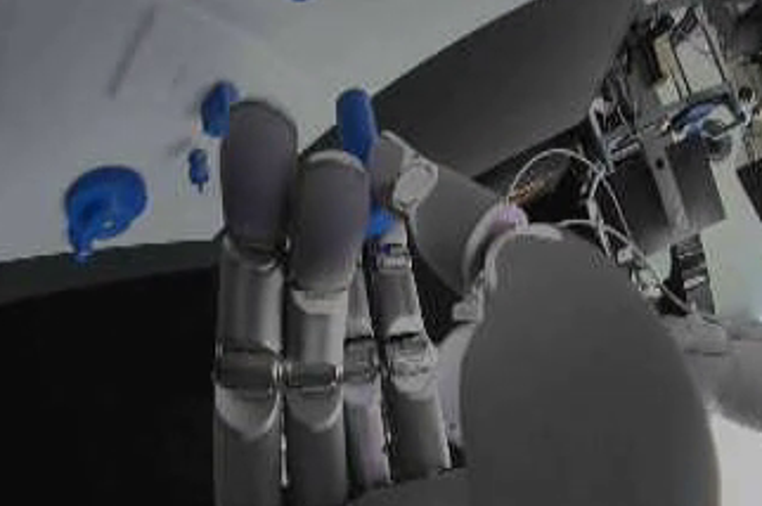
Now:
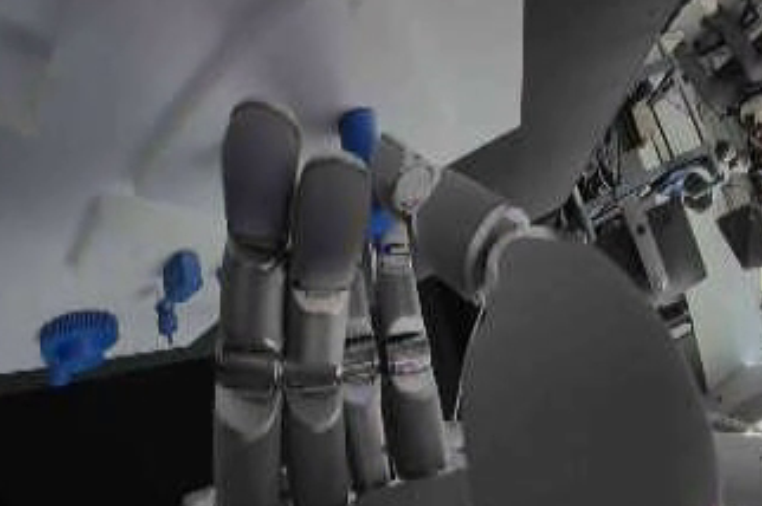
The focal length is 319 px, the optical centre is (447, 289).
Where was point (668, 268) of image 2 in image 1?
[686, 203]
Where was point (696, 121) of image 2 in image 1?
[719, 61]
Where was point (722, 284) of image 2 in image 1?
[740, 233]
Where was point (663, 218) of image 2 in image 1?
[682, 155]
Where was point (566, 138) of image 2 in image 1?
[588, 26]
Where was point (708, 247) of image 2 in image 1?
[727, 191]
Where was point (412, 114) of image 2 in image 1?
out of view
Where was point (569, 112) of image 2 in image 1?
out of view
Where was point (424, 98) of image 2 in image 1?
out of view
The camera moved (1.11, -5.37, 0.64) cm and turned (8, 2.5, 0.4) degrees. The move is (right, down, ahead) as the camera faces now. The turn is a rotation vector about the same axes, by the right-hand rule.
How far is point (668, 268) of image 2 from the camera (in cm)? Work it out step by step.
In image 1: (686, 203)
Lens distortion: too large to triangulate
Depth by eye ≈ 108.9 cm
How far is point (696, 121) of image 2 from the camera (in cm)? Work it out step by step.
In image 1: (719, 61)
Lens distortion: too large to triangulate
Depth by eye ≈ 90.7 cm
